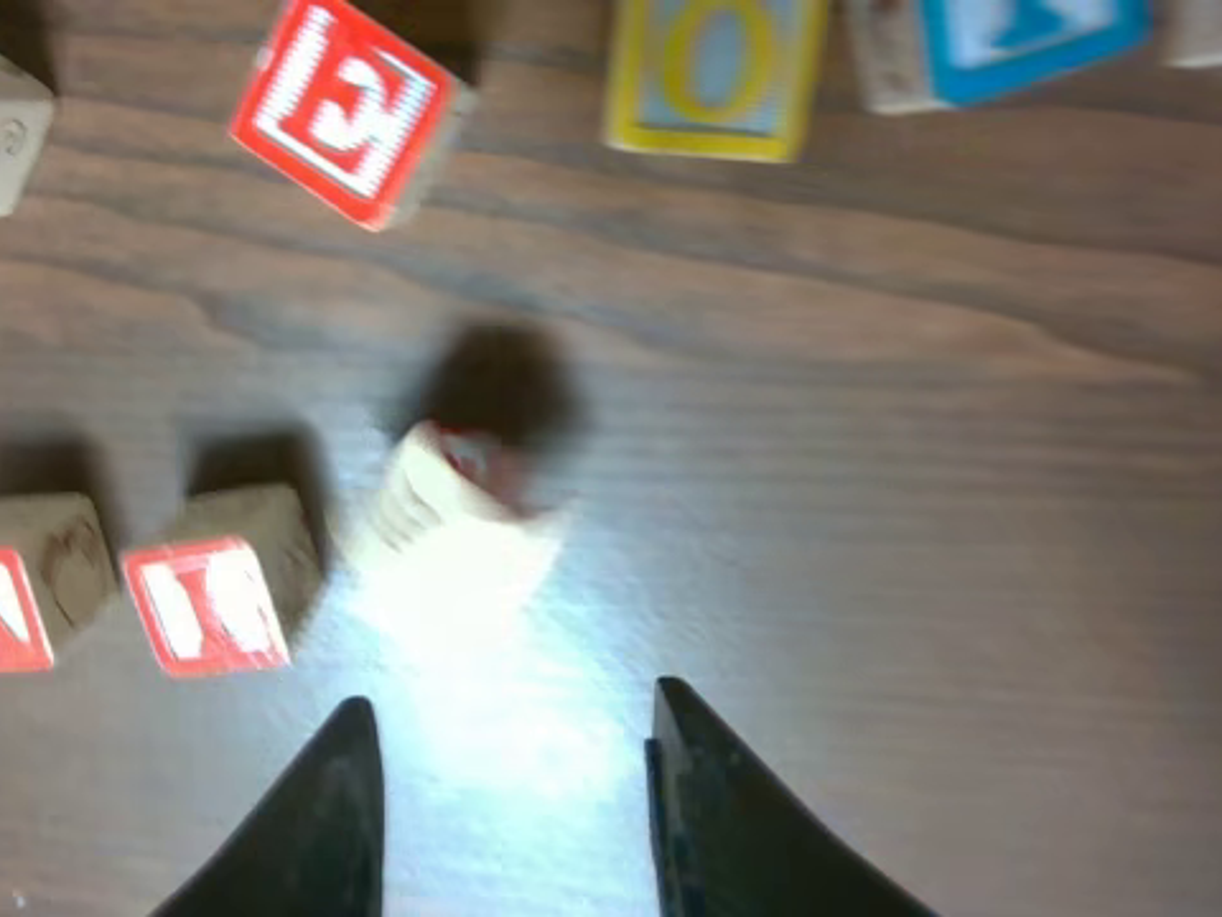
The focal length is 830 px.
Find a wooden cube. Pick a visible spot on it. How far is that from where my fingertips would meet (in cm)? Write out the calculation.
Where the fingertips would meet: at (491, 758), depth: about 9.5 cm
Wooden cube: at (714, 62), depth: about 13.0 cm
Ahead = object depth - fingertip depth = 13.0 - 9.5 = 3.5 cm
Right of the fingertips: about 3.5 cm
Down from the fingertips: about -9.7 cm
Total distance = sqrt(ahead^2 + right^2 + down^2) = sqrt(3.5^2 + 3.5^2 + (-9.7)^2) = 10.9 cm
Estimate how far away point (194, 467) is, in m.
0.20
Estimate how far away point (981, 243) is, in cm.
16.4
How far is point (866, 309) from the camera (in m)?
0.17
